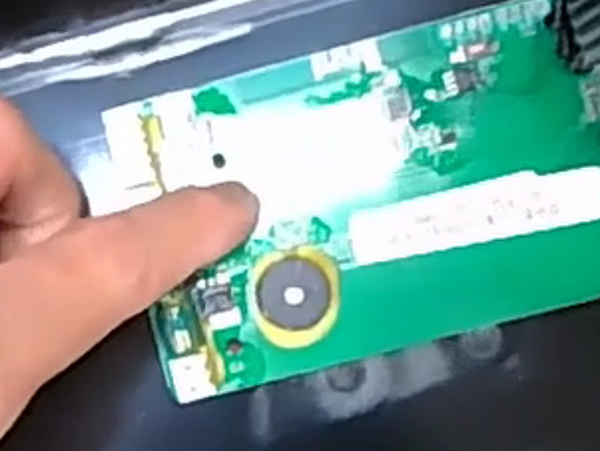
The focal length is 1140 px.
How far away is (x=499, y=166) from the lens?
0.232 metres

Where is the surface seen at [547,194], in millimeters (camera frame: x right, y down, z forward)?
(47, -6, 232)

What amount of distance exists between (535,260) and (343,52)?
5.5cm

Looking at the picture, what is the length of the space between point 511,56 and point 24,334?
0.378ft

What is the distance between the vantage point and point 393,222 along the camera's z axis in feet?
0.758

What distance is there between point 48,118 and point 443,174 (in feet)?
0.257

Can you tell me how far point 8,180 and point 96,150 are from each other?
30 mm

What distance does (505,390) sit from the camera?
274 mm

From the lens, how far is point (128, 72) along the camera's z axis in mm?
225

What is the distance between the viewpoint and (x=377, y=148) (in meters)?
0.231

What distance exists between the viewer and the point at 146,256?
0.191 m

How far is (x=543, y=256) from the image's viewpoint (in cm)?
23.2

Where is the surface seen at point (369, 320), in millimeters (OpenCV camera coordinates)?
(13, 19, 230)

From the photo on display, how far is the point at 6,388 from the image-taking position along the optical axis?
6.55 inches

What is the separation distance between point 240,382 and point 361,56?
0.069 meters

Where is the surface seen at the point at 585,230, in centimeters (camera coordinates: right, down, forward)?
(5.4, 0.1, 23.2)

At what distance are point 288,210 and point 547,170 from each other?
1.99 inches

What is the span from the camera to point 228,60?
0.756 ft
